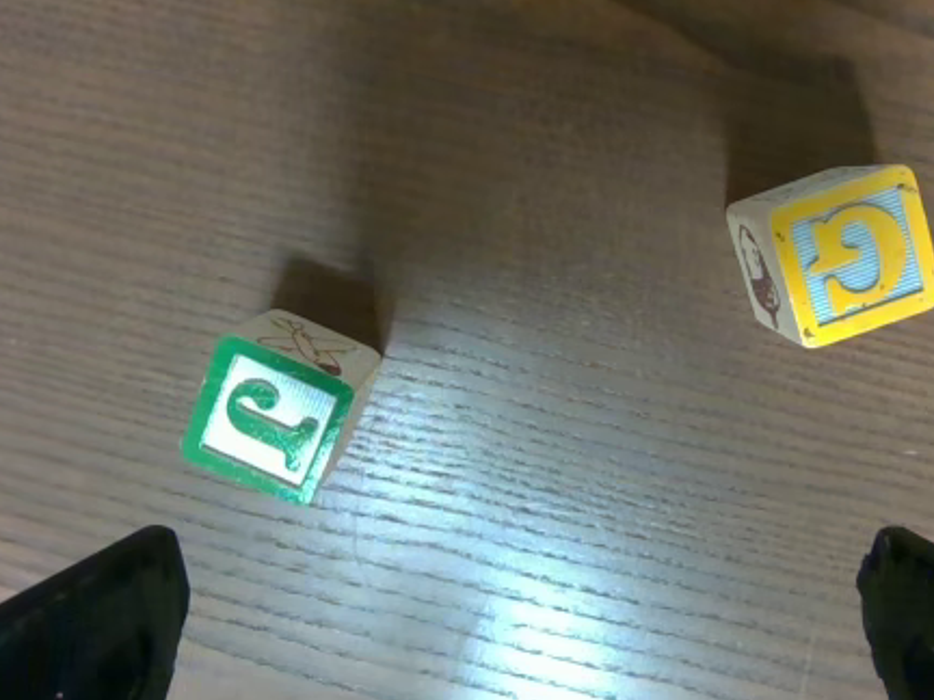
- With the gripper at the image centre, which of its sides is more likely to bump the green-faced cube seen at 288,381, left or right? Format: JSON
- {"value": "left"}
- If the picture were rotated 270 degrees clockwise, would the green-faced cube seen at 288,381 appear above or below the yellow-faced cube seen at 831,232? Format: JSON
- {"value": "below"}
